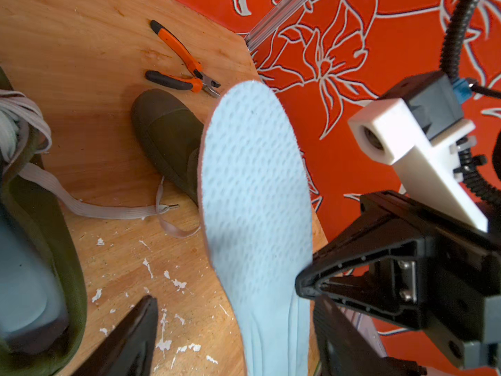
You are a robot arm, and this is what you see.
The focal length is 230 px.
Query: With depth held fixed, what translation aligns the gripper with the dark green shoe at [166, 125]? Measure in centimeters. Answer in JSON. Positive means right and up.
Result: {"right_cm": -8.6, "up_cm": 0.5}
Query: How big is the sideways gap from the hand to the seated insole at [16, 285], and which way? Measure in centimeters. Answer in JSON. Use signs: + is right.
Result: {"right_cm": -15.5}
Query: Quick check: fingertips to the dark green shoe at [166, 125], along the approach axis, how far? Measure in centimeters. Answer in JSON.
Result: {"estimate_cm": 22.7}
